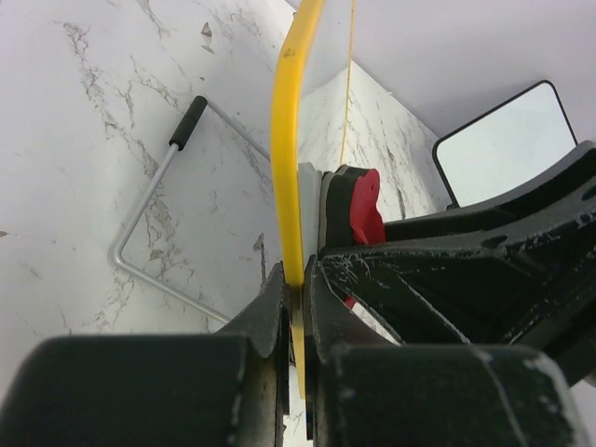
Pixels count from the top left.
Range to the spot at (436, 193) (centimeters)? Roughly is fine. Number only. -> 62
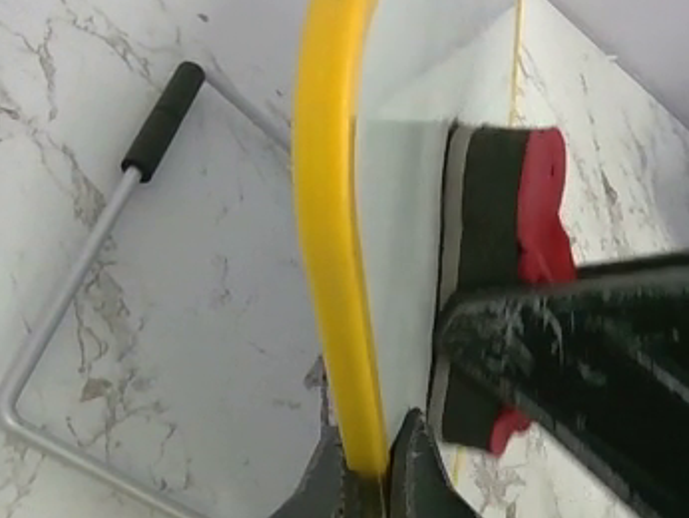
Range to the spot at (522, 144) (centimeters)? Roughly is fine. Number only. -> 16
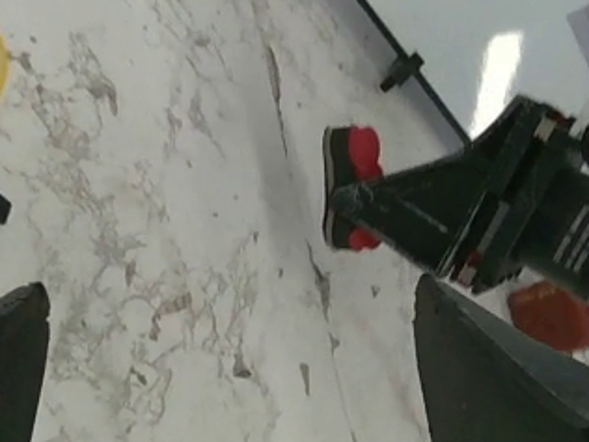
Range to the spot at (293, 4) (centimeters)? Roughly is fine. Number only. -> 60
